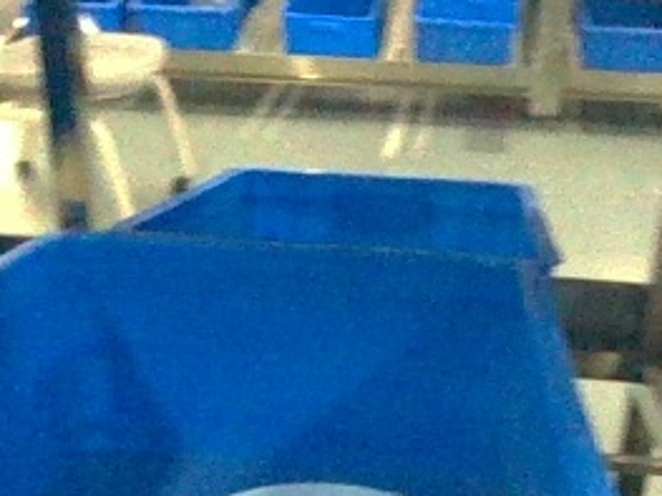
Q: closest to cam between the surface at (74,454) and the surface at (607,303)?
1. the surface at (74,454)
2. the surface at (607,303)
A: 1.
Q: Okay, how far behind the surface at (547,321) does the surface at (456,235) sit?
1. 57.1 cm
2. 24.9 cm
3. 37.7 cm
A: 1.
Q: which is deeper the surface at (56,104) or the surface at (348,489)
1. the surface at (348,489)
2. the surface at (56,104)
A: 2.
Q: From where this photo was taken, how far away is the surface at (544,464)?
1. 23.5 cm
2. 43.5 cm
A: 2.
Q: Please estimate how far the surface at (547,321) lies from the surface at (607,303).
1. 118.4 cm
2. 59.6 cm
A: 2.
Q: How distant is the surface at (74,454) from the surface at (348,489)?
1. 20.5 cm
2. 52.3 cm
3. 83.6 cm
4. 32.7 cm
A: 1.
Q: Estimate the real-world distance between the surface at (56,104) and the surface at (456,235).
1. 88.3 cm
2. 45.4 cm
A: 2.
